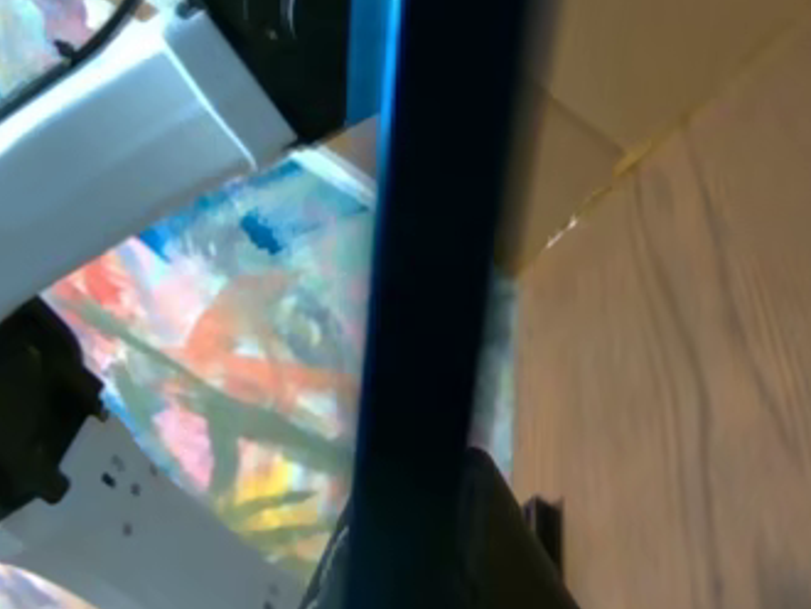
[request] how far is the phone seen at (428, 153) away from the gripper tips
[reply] 6 cm.
